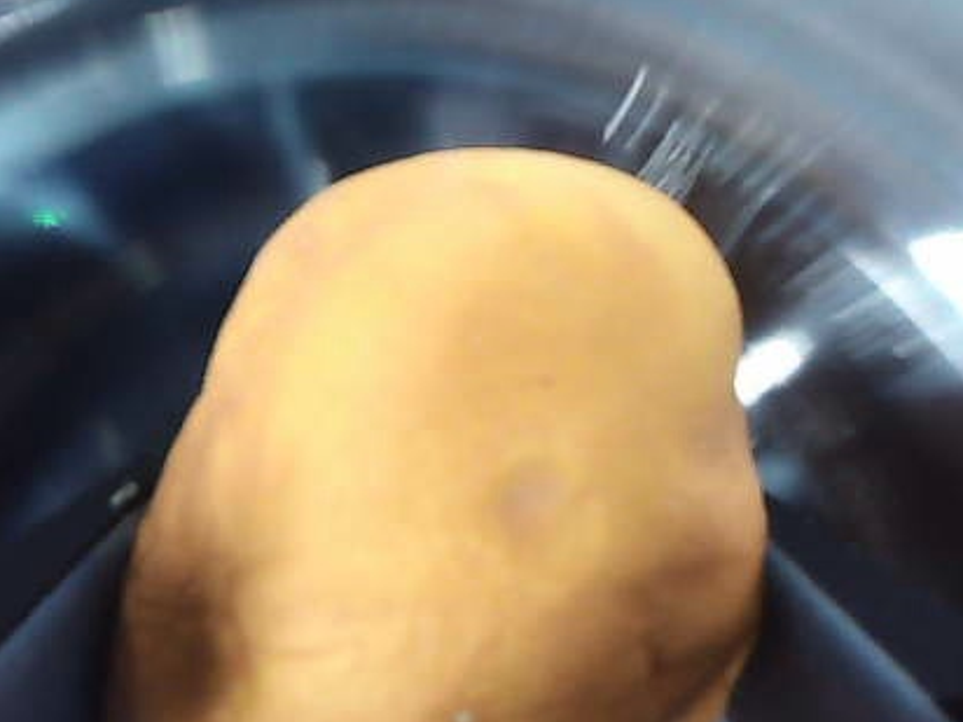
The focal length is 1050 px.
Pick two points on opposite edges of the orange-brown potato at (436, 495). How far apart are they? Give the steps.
Actual size ≈ 6.1 cm
Opposite edges: (155, 495), (760, 495)
Size in the image = 760 - 155 = 605 px
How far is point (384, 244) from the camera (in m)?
0.102
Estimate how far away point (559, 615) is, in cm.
8.9
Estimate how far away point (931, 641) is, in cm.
9.5
